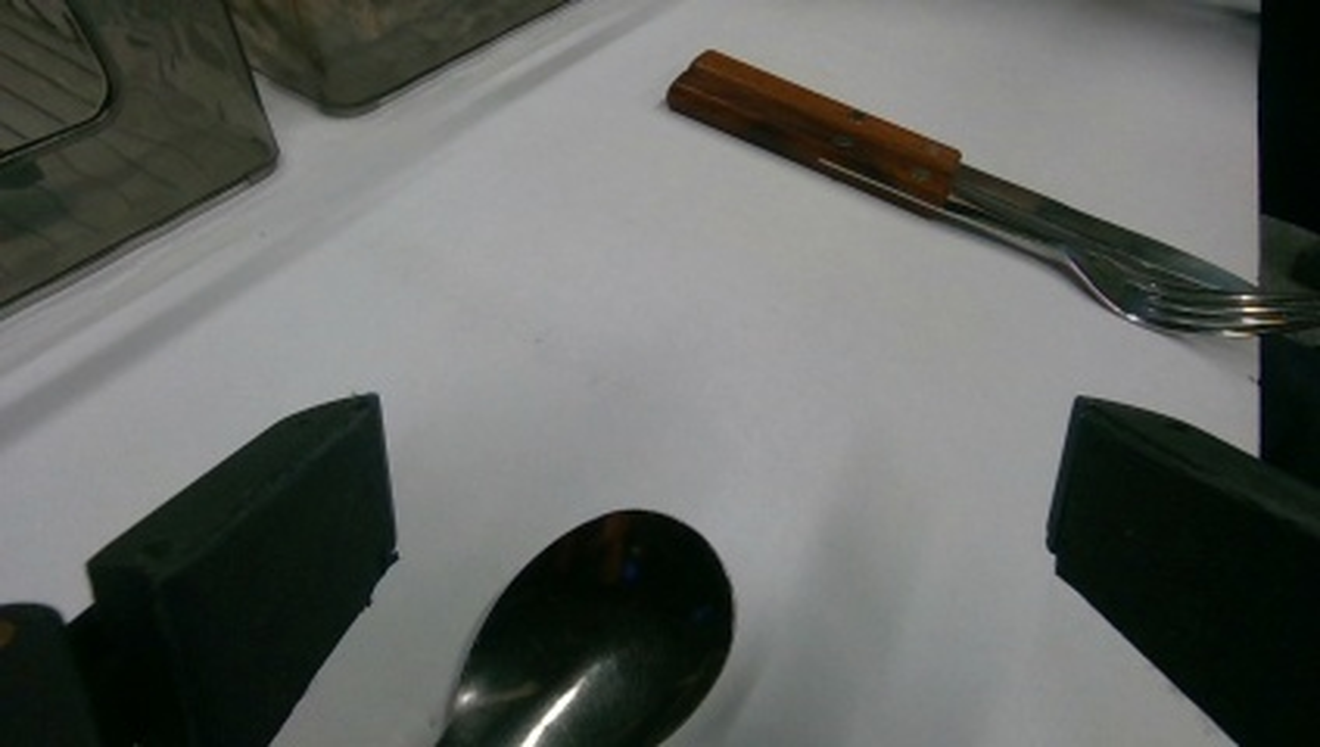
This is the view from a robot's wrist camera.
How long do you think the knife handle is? The longest side of the knife handle is approximately 97 millimeters.
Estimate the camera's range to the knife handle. The camera sees the knife handle at a depth of 221 millimeters.
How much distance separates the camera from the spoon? Relative to the camera, the spoon sits at a depth of 105 millimeters.
